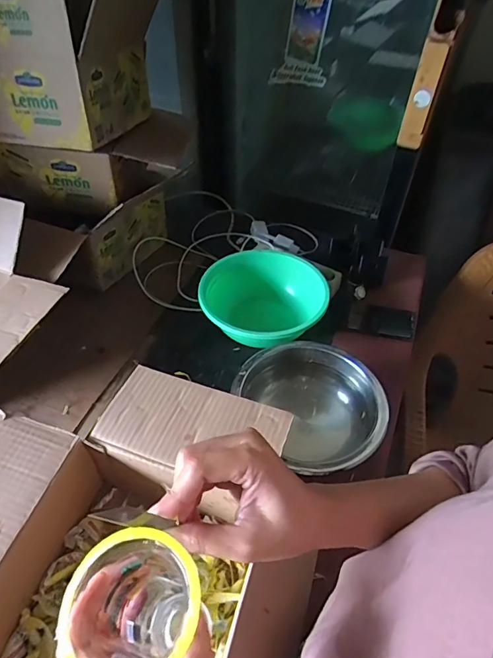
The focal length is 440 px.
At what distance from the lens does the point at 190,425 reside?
544 mm

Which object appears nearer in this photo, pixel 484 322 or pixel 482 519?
pixel 482 519

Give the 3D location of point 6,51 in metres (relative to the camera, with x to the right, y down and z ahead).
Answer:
(-0.364, -0.420, 0.667)

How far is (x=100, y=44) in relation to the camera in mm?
698

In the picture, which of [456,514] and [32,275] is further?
[32,275]

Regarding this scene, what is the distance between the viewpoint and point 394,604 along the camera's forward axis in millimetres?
258

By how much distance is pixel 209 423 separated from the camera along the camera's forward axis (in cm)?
54.8

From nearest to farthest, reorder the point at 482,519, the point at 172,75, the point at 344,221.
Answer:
the point at 482,519, the point at 172,75, the point at 344,221

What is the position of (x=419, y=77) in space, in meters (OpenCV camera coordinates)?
(0.301, -0.439, 0.776)

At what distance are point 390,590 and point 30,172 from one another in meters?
0.860

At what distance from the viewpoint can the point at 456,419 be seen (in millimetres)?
1183

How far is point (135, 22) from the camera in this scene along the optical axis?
77.3 cm

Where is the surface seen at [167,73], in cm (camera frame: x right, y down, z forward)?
(-18.9, -60.5, 105.0)

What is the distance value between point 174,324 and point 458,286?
2.337 feet

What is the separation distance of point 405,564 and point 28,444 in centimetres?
43.1

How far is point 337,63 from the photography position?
1.743 m

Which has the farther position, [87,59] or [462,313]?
[462,313]

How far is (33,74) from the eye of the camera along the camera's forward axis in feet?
2.223

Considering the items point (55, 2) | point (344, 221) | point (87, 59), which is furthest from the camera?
point (344, 221)

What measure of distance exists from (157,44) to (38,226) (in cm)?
56.3

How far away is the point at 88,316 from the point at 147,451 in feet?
1.288

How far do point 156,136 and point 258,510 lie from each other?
852 mm

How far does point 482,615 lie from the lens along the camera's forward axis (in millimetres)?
211
